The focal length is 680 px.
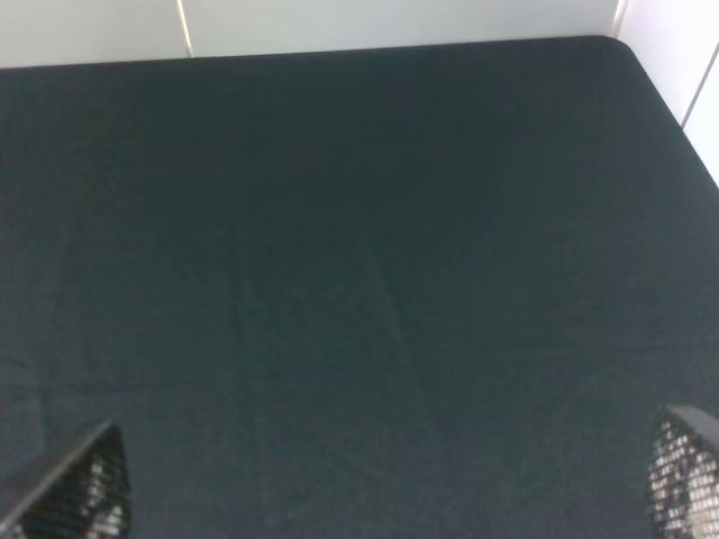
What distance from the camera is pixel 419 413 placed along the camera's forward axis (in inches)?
15.04

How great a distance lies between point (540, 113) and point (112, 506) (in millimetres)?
526

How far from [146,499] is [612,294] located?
301mm

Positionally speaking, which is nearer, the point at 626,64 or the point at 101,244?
the point at 101,244

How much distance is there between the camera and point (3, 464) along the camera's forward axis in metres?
0.361

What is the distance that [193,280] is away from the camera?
0.444m

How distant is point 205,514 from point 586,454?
7.90 inches

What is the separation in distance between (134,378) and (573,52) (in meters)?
0.476

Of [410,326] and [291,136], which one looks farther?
[291,136]

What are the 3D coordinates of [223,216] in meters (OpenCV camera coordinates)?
(-0.098, -0.039, 0.483)

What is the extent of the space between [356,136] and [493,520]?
12.39 inches

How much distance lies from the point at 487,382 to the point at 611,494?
0.282 feet

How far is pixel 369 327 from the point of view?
1.380 ft

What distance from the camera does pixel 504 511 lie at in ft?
1.136

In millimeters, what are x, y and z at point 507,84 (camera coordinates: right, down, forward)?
(125, -160, 592)

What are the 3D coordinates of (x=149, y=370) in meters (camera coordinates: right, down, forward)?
(-0.123, 0.058, 0.399)

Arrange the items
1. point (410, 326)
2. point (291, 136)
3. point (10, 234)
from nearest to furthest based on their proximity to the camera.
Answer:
point (410, 326), point (10, 234), point (291, 136)

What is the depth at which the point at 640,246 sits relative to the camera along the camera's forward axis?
467 mm

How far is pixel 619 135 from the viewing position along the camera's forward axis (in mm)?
548

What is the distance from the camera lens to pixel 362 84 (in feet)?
1.940

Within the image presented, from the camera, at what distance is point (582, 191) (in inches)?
19.82

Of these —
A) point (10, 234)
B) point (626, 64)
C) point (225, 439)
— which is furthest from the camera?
point (626, 64)
